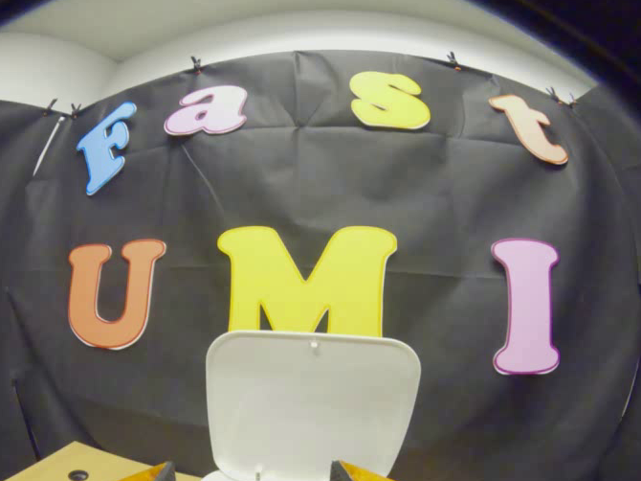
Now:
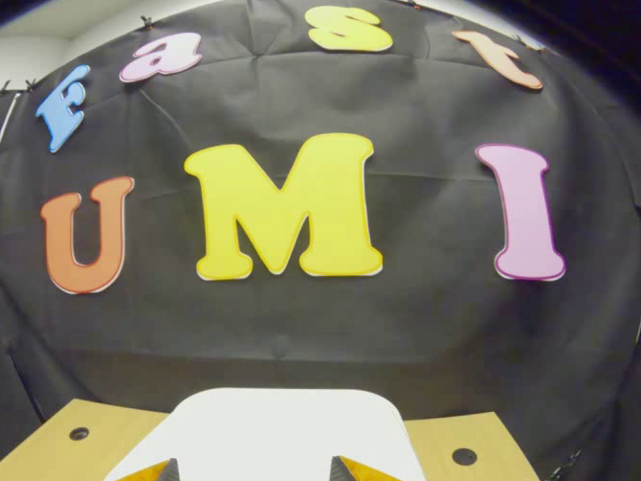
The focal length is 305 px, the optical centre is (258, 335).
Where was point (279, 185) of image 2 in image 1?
[305, 276]
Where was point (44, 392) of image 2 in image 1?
[45, 430]
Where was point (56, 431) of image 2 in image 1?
[54, 469]
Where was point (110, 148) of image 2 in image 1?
[146, 204]
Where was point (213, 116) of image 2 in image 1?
[251, 192]
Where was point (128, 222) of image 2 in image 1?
[155, 288]
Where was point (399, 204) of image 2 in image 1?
[412, 302]
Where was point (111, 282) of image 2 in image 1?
[131, 343]
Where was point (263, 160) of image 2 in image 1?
[293, 247]
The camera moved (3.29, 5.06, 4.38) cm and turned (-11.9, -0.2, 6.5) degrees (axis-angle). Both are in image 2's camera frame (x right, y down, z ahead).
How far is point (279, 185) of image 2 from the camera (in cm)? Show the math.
In image 1: (305, 276)
Lens distortion: too large to triangulate
Depth: about 48.3 cm
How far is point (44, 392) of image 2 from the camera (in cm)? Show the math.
In image 1: (45, 430)
Lens distortion: too large to triangulate
Depth: about 80.8 cm
